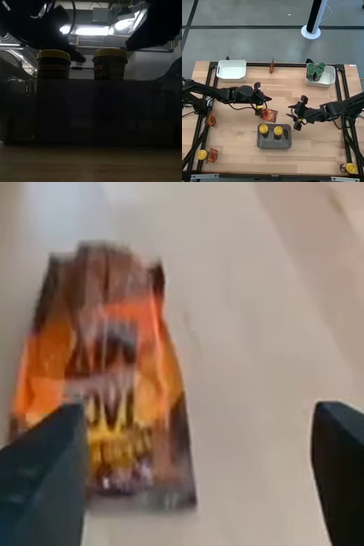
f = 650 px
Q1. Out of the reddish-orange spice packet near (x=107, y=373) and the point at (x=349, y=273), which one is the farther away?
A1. point at (x=349, y=273)

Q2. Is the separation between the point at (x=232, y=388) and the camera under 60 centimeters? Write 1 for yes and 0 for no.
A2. 1

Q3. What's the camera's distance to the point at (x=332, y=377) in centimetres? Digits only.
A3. 33.4

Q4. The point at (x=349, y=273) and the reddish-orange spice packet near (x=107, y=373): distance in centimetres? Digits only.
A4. 17.2

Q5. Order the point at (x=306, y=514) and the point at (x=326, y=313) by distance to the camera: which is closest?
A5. point at (x=306, y=514)

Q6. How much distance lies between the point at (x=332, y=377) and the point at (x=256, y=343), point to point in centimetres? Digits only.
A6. 4.1

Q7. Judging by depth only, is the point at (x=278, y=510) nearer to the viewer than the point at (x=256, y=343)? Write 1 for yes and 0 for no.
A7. 1

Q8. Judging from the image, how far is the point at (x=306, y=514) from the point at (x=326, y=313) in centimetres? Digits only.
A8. 11.9

